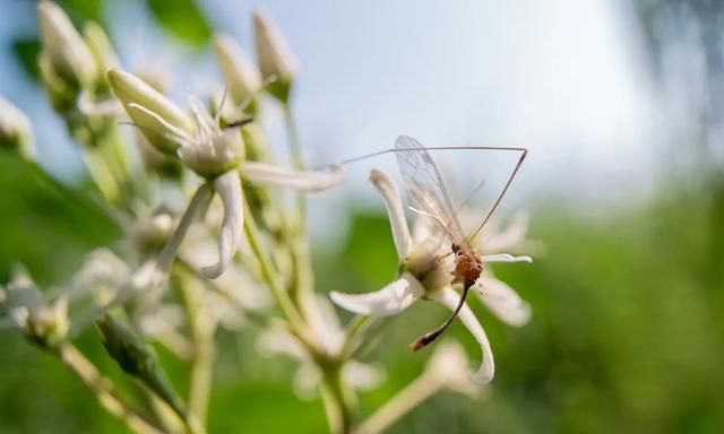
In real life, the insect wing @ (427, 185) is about 1.3 centimeters long.
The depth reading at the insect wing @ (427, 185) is 14.8 centimeters.
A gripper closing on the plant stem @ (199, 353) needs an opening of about 0.3 centimeters.
